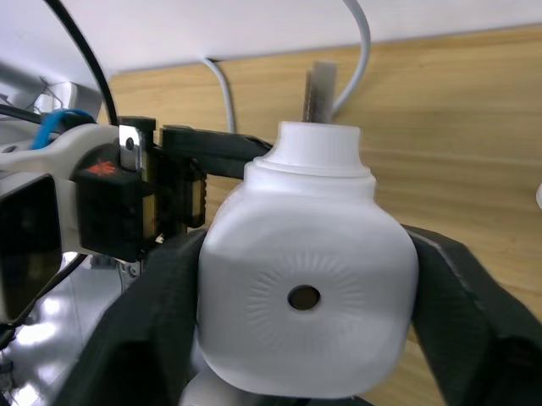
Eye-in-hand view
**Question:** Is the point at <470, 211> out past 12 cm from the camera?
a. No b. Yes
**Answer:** b

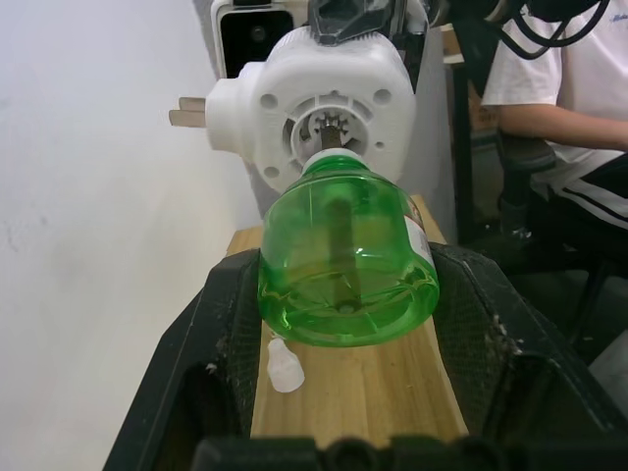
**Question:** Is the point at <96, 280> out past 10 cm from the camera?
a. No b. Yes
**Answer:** b

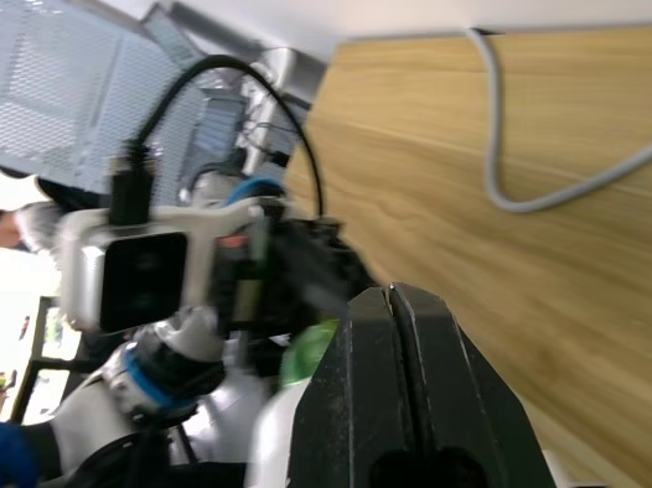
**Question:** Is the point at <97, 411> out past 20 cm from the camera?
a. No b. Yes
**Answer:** b

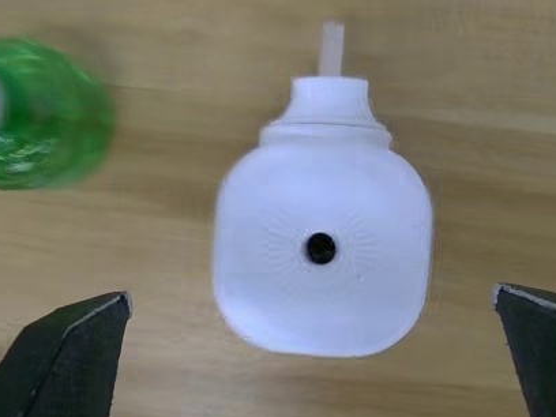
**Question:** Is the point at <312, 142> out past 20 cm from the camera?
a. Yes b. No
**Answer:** b

